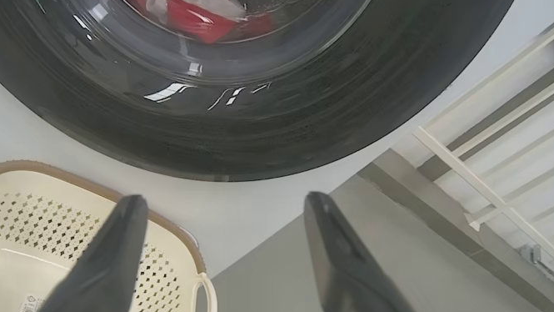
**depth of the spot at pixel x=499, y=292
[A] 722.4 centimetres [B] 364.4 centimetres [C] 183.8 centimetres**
C

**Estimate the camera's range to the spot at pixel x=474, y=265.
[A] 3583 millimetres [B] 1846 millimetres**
B

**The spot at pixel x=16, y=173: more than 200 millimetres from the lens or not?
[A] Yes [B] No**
A

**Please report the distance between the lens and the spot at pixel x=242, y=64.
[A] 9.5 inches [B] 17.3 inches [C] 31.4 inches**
B

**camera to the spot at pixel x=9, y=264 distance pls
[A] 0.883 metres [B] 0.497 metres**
B

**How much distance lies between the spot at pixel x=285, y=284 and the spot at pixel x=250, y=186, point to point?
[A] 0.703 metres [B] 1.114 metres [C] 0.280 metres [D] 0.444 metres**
D

